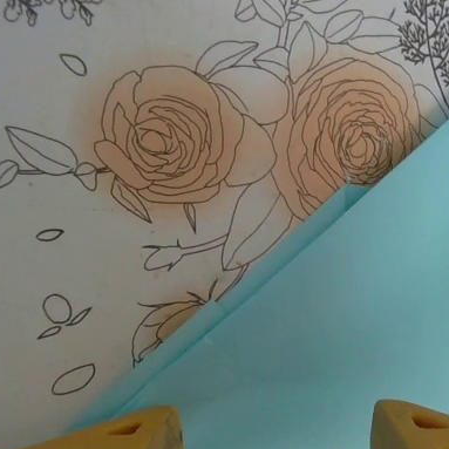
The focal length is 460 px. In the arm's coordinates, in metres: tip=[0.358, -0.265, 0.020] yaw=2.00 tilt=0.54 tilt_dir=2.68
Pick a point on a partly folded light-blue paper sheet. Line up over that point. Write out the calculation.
Partly folded light-blue paper sheet: at (423, 324)
Where the gripper would land: (257, 407)
Gap right in the image ~ 0.045 m
Gap up in the image ~ 0.014 m
Image right, in the arm's axes = (cos(yaw), sin(yaw)) = (cos(2.00), sin(2.00)) = (-0.416, 0.909)
Image up, in the arm's axes = (-sin(yaw), cos(yaw)) = (-0.909, -0.416)
Move = gap right * image right + gap up * image up = 0.045 * (-0.416, 0.909) + 0.014 * (-0.909, -0.416) = (-0.031, 0.035) m
Target = tip + move = (0.358, -0.265) + (-0.031, 0.035) = (0.327, -0.230) m
Length of the move = sqrt((-0.031)**2 + 0.035**2) = 0.047 m
Lined up already (within 0.02 m)? 0.047 >= 0.02, so no
